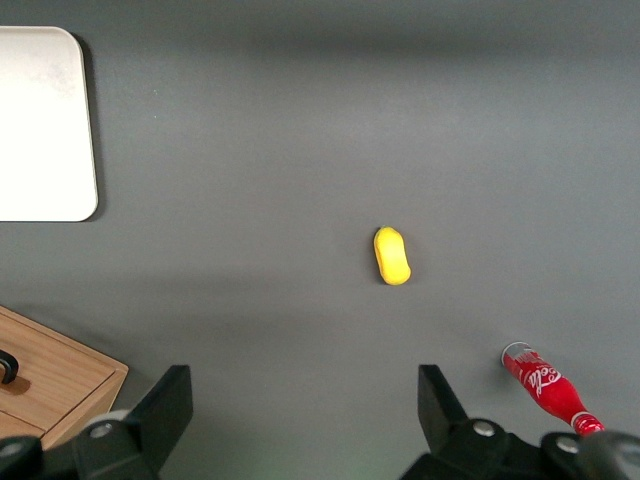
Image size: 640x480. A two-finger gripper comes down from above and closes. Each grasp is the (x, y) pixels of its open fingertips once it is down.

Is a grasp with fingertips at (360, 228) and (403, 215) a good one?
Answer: No

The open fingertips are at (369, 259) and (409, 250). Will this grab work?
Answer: Yes

